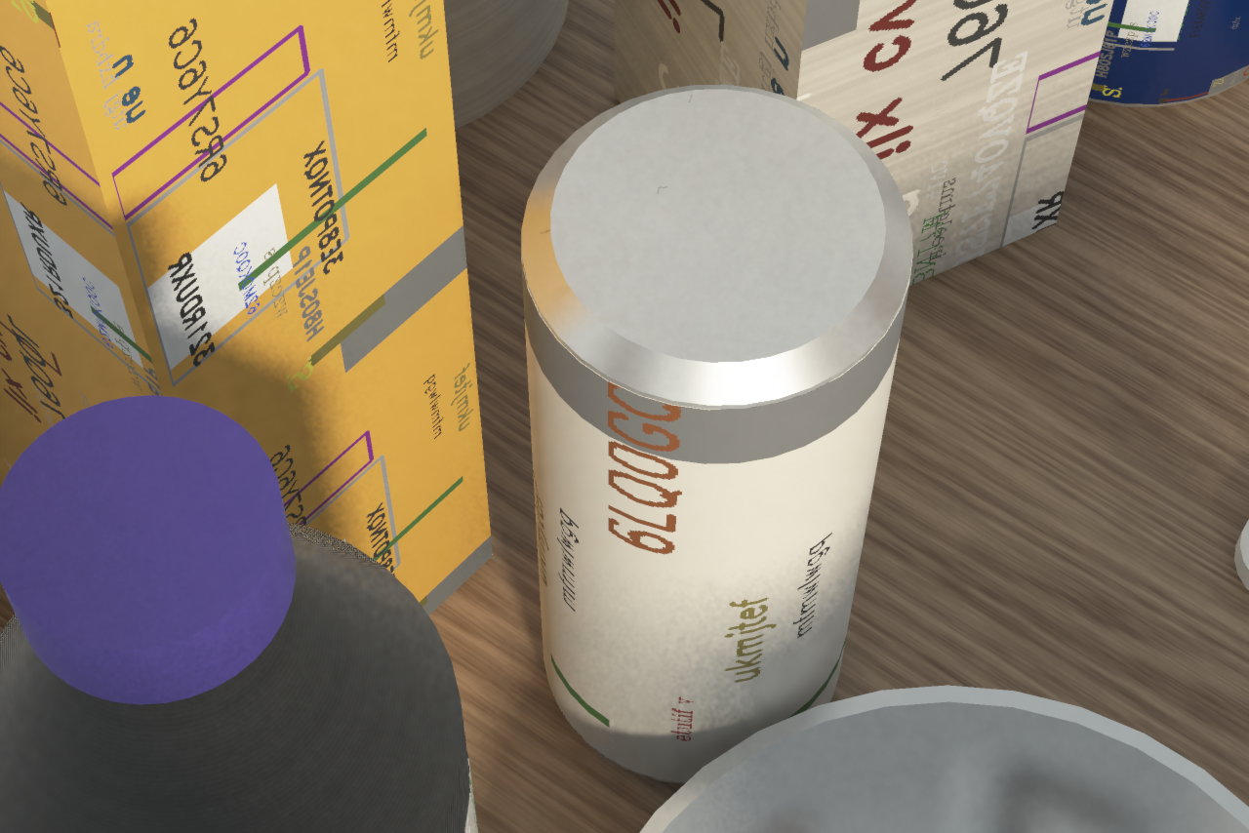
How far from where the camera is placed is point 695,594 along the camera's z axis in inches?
14.60

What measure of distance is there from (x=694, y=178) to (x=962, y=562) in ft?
0.475

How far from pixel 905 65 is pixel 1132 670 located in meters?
0.116

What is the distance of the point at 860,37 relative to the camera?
1.353 ft

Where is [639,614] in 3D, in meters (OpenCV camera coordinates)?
(0.002, 0.030, 0.381)

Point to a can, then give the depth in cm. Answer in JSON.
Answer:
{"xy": [705, 412], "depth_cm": 32.6}

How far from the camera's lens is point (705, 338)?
1.067ft

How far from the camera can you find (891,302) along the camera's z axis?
0.332m

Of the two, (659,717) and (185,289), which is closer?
(185,289)

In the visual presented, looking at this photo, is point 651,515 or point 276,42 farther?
point 651,515

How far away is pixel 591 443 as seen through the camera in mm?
345

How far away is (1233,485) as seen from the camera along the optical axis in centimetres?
46.8

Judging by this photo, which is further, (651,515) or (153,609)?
(651,515)

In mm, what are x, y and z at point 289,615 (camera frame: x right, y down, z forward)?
(-37, 22, 275)

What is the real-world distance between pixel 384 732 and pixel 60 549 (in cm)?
5.0

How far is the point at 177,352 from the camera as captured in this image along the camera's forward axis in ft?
1.079

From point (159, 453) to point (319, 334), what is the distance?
95 mm

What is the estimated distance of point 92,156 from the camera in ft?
0.944
